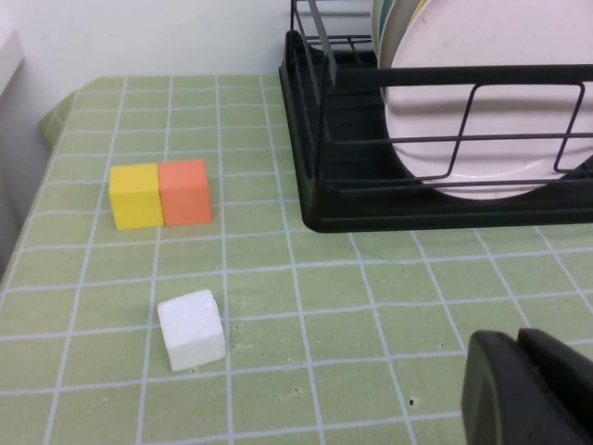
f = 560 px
in the picture how much farther away the point at (x=176, y=249) is than the point at (x=163, y=321)
Tell me briefly.

That's about 9.1 centimeters.

in the picture how much farther away the point at (x=456, y=52) is than the white cube @ (x=192, y=328)
Tell me briefly.

That's about 9.4 centimeters.

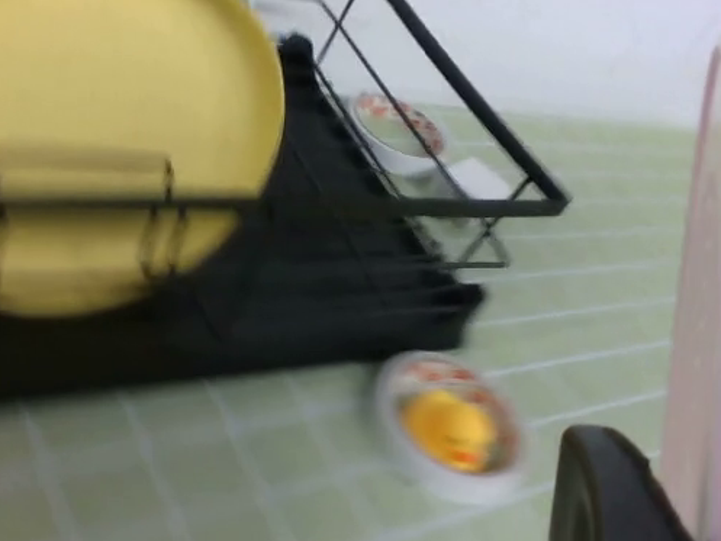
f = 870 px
in the picture how much farther away the point at (x=610, y=108) is than the point at (x=183, y=398)
Tell me briefly.

That's about 51.2 centimeters.

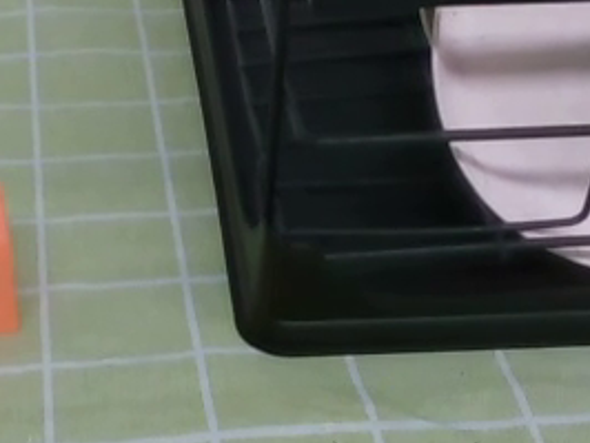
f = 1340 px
in the picture how much farther away the point at (x=80, y=32) is than the rack @ (x=329, y=244)
Tell me briefly.

That's about 20.0 centimeters.

